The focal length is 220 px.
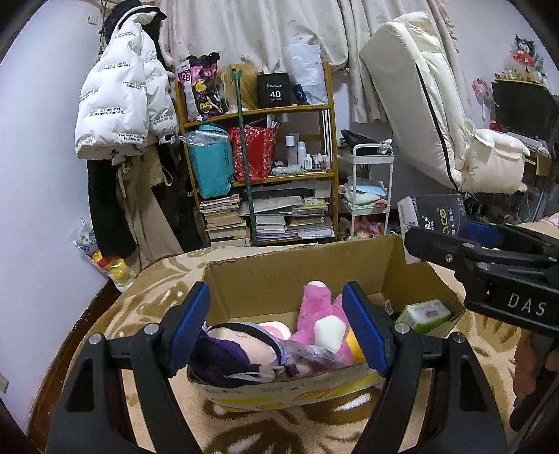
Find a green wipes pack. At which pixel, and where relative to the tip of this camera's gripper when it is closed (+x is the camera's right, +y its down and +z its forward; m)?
[428, 314], offset (0.129, 0.039, 0.008)

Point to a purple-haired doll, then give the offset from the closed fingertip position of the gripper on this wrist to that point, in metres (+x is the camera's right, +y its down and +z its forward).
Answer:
(230, 353), offset (-0.027, 0.040, -0.020)

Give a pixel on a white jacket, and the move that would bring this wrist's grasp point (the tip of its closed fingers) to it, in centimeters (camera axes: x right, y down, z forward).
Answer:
(118, 98), offset (-52.9, -46.8, 34.5)

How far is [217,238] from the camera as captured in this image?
1074mm

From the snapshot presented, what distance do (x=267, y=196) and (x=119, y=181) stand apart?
70.9cm

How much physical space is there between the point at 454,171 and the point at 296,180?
0.735 m

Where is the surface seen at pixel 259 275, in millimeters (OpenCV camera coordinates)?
(-20, 56, 250)

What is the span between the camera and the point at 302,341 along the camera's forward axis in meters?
0.182

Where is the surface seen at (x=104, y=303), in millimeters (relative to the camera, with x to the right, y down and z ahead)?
(-941, 411, 843)

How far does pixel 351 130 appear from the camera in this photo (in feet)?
3.693

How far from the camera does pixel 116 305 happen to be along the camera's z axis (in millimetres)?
352

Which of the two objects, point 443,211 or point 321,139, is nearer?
point 443,211

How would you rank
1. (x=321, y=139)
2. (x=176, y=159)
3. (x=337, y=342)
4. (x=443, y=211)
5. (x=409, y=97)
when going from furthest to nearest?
(x=321, y=139)
(x=176, y=159)
(x=409, y=97)
(x=337, y=342)
(x=443, y=211)

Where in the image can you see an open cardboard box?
(409, 268)

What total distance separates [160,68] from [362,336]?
1.056m

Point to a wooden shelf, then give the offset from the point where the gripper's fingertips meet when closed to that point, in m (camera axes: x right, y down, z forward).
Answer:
(258, 111), offset (-0.078, -0.541, 0.712)

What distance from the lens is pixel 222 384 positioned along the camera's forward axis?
10.0 cm

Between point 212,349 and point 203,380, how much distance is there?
27 millimetres

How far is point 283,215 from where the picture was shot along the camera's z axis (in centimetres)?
108.3

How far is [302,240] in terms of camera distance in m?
1.119

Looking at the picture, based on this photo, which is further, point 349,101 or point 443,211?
point 349,101

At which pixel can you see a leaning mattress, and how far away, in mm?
[419, 104], 570 mm

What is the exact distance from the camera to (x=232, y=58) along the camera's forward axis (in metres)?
0.861
